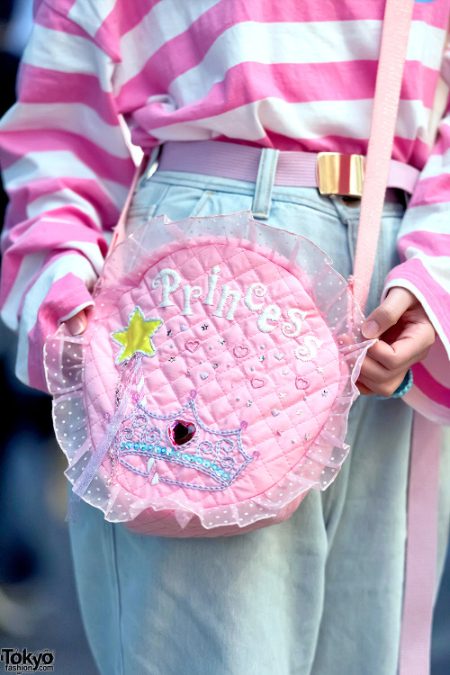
Input: How long is the belt loop located at <265, 183> in actual size?
Output: 7.4 cm
Input: How much does the yellow star wand located at <137, 336> measure along its longest side?
Output: 5.7 cm
Input: how far away is the belt loop located at <265, 183> from the camera in this shot
Output: 97.6 cm
Input: The gold belt buckle located at <340, 174> is how far from the crown embroidery located at <181, 448>?
Output: 33.6 cm
Input: How wide is the crown embroidery located at <181, 448>, so I know how far to open the claw?
Output: 12.5 cm
